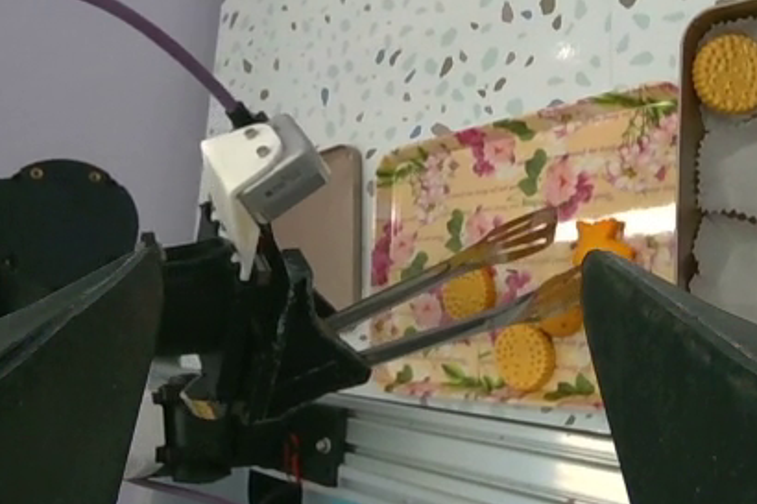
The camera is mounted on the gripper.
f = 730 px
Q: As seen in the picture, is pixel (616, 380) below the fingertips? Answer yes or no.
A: Yes.
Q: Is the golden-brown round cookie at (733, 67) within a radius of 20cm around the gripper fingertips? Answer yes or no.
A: No.
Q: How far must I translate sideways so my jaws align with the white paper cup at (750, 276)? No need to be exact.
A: 22cm to the right.
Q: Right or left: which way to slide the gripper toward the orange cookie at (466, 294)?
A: Right.
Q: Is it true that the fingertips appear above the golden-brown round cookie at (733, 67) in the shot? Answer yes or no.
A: No.
